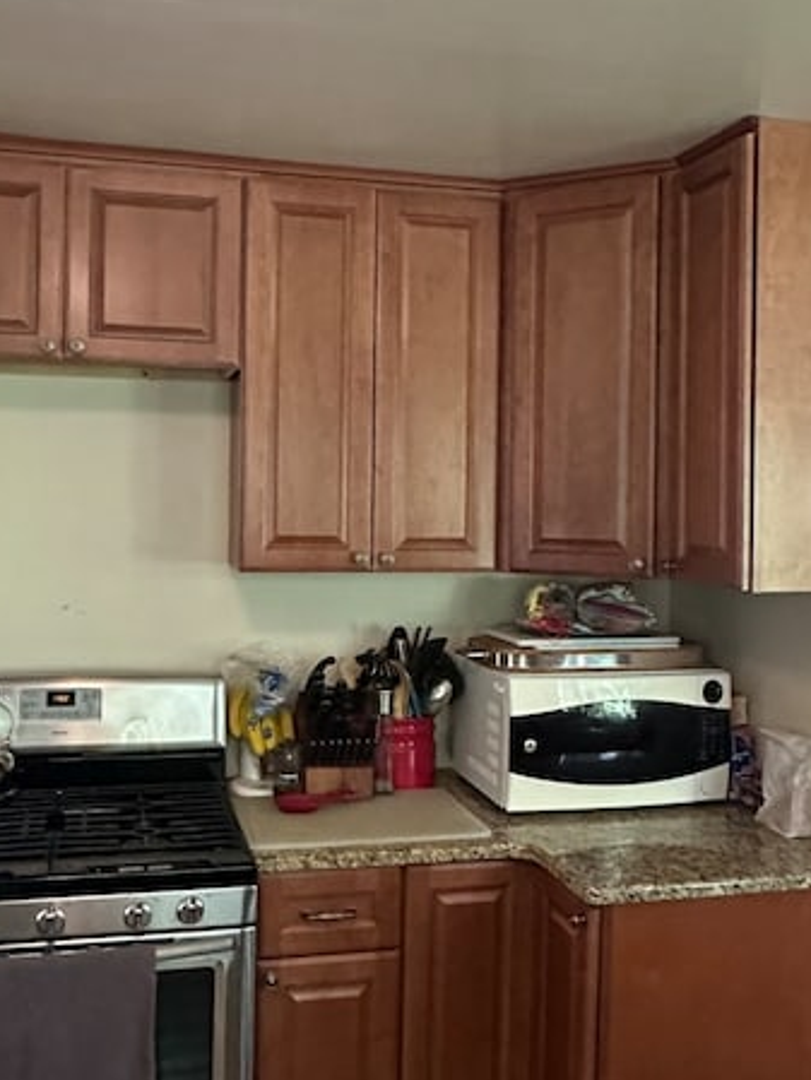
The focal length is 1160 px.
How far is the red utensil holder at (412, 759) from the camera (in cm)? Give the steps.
Endpoints: (409, 716), (409, 791)
True span ≈ 18.3 cm
Span in the image = 791 - 716 = 75 px
Distance = focal length × true span / span in the image = 1160 × 18.3 / 75 = 283.0 cm
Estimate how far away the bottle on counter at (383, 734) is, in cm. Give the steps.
Endpoints: (385, 689), (382, 793)
True span ≈ 25.5 cm
Span in the image = √((385 - 382)² + (793 - 689)²) = 104 px
Distance = focal length × true span / span in the image = 1160 × 25.5 / 104 = 284.4 cm
